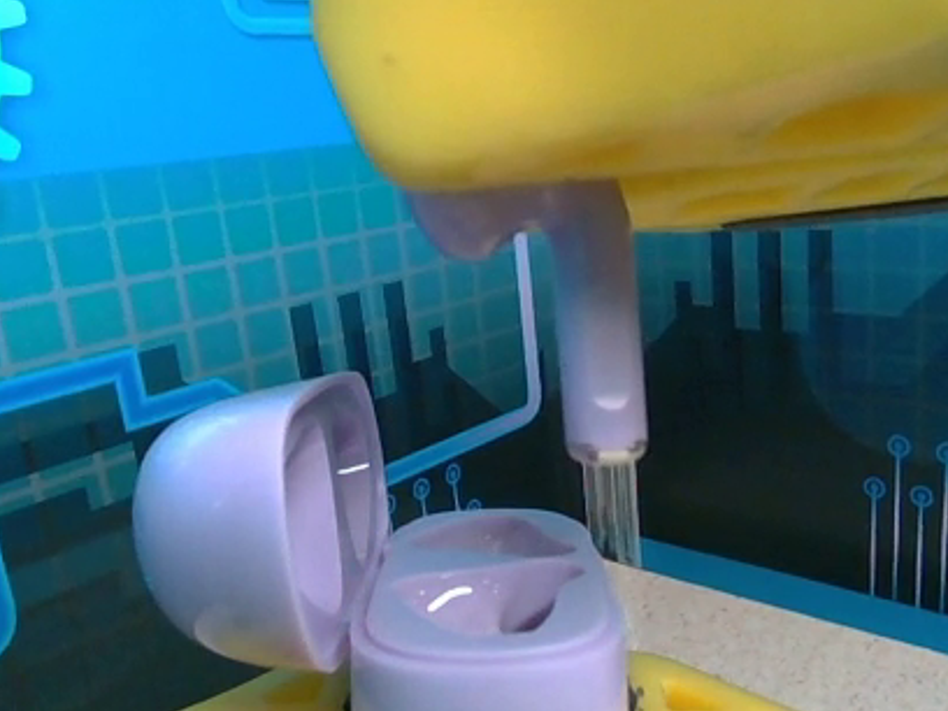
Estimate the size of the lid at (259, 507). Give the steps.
Real size ≈ 2.1 cm
Edge pixels: (243, 396), (282, 667)
Apparent size = sqrt((282 - 243)^2 + (667 - 396)^2) = 274 px
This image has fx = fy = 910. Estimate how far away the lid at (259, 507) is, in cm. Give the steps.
Distance = focal length * real size / apparent size = 910 * 2.1 / 274 = 7.0 cm
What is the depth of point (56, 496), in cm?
52.6
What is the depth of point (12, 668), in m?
0.52
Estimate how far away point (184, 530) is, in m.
0.07
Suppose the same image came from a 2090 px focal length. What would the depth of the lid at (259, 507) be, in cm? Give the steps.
Distance = focal length * real size / apparent size = 2090 * 2.1 / 274 = 16.0 cm
